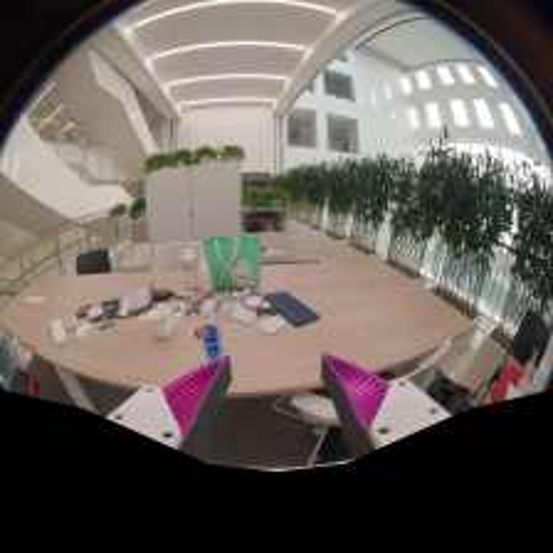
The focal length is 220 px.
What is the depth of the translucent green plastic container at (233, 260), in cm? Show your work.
True span: about 26.8 cm
Opposite edges: (208, 261), (260, 261)
Span in the image = 260 - 208 = 52 px
Depth = focal length * true span / span in the image = 220 * 26.8 / 52 = 113.4 cm
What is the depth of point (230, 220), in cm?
317.7
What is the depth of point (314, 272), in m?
1.355
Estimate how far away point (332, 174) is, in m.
3.649
